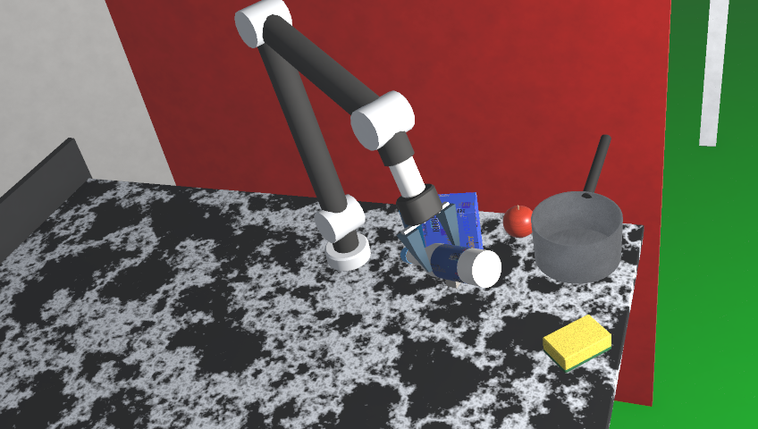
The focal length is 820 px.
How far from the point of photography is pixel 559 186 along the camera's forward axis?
207.1 cm

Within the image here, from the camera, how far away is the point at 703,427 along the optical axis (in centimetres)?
235.8

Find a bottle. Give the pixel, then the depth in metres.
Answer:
(459,264), 1.335 metres

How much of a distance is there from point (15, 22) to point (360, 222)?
2170mm

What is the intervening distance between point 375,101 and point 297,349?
20.08 inches

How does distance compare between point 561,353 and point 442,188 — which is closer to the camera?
point 561,353

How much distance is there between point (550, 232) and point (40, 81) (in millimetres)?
2449

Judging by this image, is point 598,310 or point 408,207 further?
point 598,310

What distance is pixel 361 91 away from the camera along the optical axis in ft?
4.403

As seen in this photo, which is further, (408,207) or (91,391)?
(91,391)

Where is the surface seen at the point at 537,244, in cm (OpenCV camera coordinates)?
(30.2, 5.7, 156.7)

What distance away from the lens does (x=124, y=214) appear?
201.1 cm

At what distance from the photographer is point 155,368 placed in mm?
1565

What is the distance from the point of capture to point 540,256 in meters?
1.576

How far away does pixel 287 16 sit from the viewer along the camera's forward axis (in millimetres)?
1485

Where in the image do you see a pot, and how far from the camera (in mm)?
(579,228), 1676 mm

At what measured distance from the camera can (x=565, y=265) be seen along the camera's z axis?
153.7cm

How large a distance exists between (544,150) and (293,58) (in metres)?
0.825

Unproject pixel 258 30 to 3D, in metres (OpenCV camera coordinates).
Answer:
(-0.213, -0.325, 1.457)
